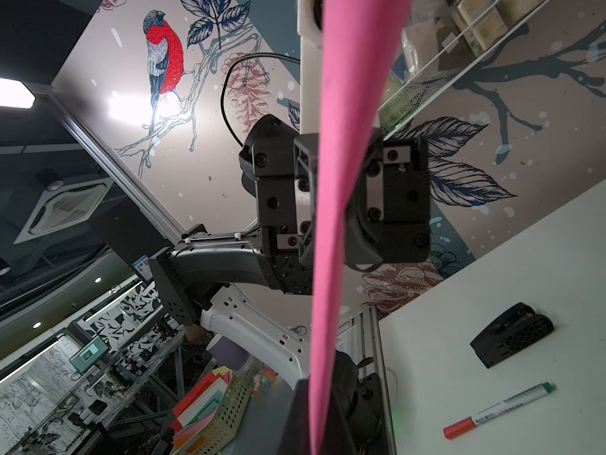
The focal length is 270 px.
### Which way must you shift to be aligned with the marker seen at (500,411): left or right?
right

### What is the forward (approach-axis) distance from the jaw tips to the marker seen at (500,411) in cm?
approximately 15.5 cm

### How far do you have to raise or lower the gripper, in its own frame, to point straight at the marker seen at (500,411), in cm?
down: 24.8 cm

